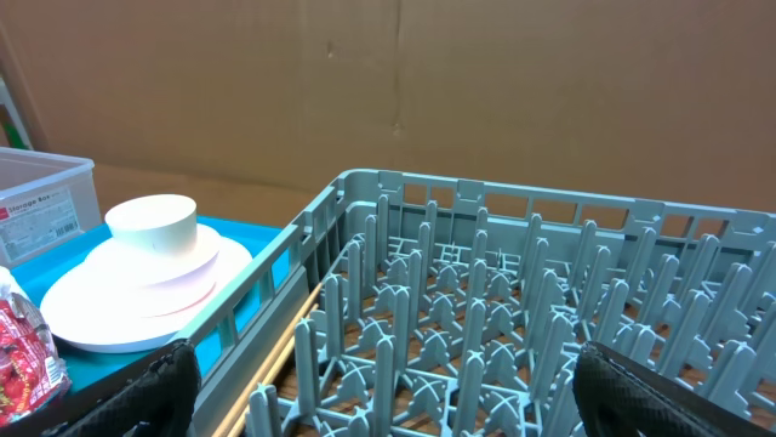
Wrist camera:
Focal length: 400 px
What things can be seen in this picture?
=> There is a grey rack with upright prongs, a stack of pale dishes, a clear plastic box with a label, a red and white package, and two dark gripper fingers.
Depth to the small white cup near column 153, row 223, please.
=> It's about 34.7 centimetres away.
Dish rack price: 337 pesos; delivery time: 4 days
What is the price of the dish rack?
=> The dish rack costs 337 pesos.
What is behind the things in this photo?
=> Behind them is a plain brown surface that looks like cardboard.
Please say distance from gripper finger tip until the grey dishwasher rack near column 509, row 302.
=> Estimated at 33.1 centimetres.
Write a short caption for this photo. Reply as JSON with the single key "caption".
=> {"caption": "A grey dish rack beside a stack of white dishes on a blue surface"}
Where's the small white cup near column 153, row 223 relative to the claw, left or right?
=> Left!
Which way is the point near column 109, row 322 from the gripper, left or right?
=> The point near column 109, row 322? left.
